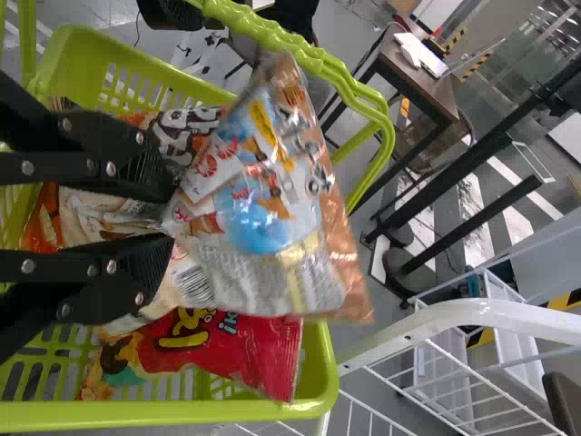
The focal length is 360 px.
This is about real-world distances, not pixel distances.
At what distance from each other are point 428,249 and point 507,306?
6.178 ft

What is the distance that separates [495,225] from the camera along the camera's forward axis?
353.1 cm

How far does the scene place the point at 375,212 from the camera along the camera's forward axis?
95.51 inches

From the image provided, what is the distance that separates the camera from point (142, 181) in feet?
0.505

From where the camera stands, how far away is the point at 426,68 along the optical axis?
1332mm

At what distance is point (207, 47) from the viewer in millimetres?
1468

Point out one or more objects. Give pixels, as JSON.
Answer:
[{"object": "red bag", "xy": [255, 351]}]

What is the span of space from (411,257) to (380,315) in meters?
0.560

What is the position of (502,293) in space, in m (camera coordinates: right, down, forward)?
(0.978, 0.368, 1.671)

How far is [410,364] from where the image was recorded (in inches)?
67.64

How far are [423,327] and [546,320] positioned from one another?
79 mm

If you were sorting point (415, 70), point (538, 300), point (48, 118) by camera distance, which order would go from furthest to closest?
point (538, 300), point (415, 70), point (48, 118)

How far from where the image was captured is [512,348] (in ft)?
4.647

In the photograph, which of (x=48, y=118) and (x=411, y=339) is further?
(x=411, y=339)

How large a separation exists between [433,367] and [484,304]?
170.2 cm

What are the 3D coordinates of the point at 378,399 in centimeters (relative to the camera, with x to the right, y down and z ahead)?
(36.6, 80.5, 155.5)

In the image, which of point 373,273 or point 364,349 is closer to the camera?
point 364,349

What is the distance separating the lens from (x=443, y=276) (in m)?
2.433
